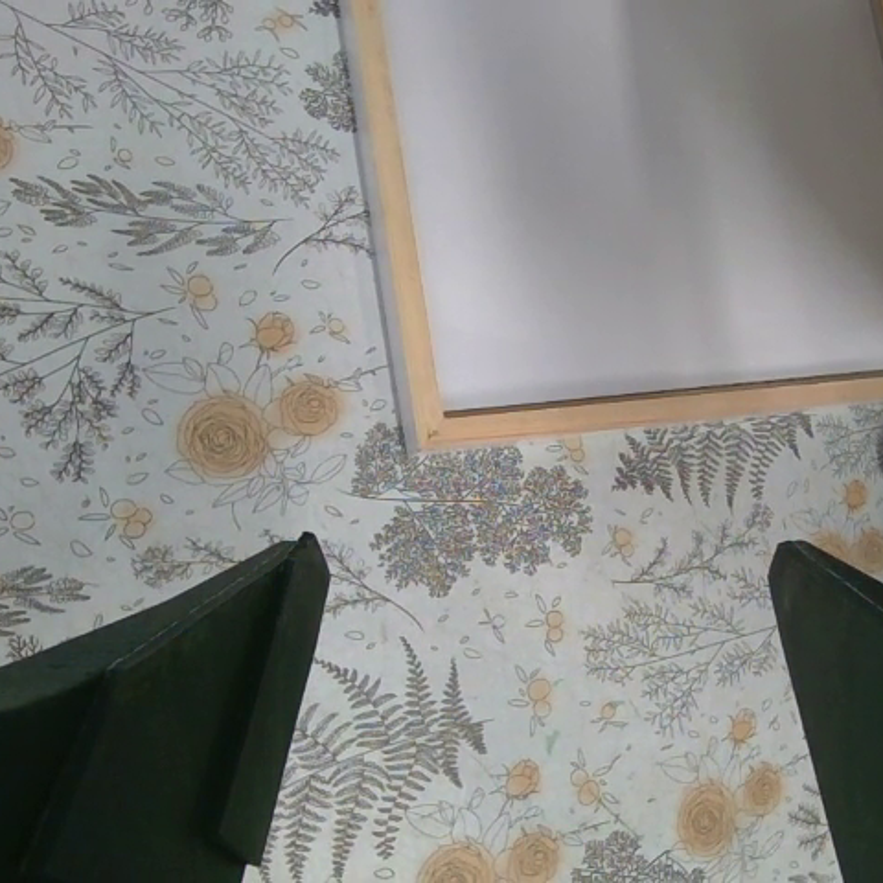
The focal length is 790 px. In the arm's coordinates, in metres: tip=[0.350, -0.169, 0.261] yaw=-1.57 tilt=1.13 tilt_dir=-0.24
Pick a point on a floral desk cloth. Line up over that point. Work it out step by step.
Floral desk cloth: pixel (85, 409)
Going straight down, the gripper lands at: (314, 584)
Error right in the image ≈ -0.101 m
Error up in the image ≈ 0.073 m
Image right, in the arm's axes = (cos(yaw), sin(yaw)) = (cos(-1.57), sin(-1.57)) = (0.001, -1.000)
Image up, in the arm's axes = (-sin(yaw), cos(yaw)) = (1.000, 0.001)
Move = error right * image right + error up * image up = -0.101 * (0.001, -1.000) + 0.073 * (1.000, 0.001) = (0.073, 0.101) m
Target = tip + move = (0.350, -0.169) + (0.073, 0.101) = (0.423, -0.068) m
Length of the move = sqrt(0.073^2 + 0.101^2) = 0.125 m
Already lined up (within 0.02 m)? 0.125 >= 0.02, so no
